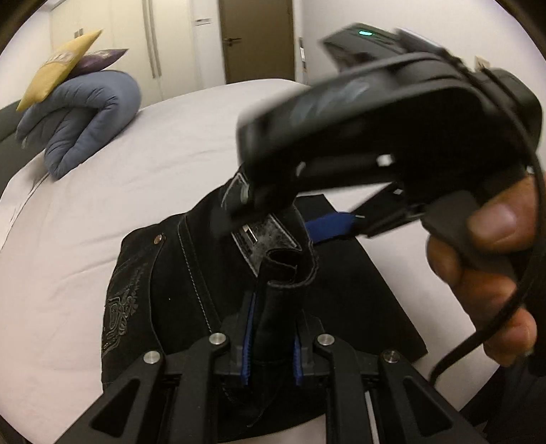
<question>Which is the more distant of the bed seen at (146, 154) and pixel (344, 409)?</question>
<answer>bed seen at (146, 154)</answer>
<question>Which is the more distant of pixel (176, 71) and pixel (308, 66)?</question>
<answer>pixel (308, 66)</answer>
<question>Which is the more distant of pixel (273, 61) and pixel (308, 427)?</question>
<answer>pixel (273, 61)</answer>
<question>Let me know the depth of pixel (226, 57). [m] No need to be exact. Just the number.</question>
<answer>2.1</answer>
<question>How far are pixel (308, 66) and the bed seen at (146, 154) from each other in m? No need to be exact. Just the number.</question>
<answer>2.8</answer>
